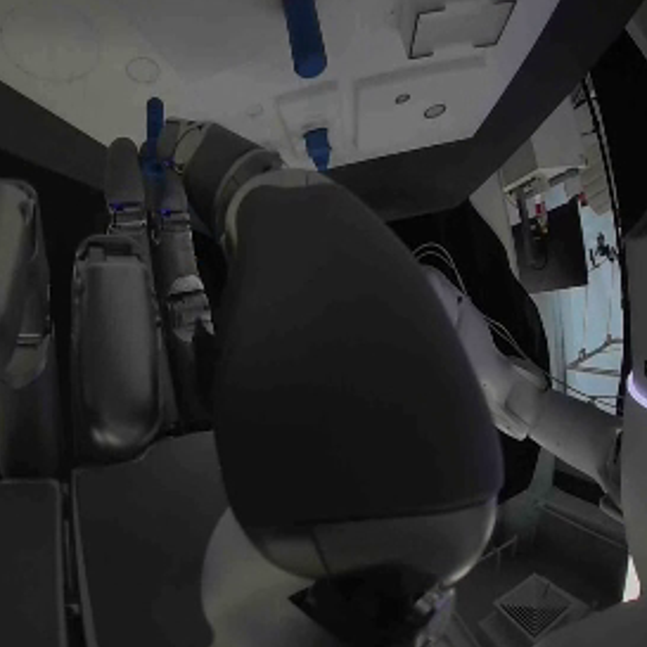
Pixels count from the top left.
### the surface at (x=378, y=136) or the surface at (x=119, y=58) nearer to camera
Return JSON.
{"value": "surface at (x=119, y=58)"}

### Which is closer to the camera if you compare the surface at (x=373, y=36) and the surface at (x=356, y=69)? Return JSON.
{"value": "surface at (x=373, y=36)"}

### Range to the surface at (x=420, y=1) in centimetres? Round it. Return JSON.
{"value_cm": 14}

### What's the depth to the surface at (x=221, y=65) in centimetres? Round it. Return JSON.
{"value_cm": 16}

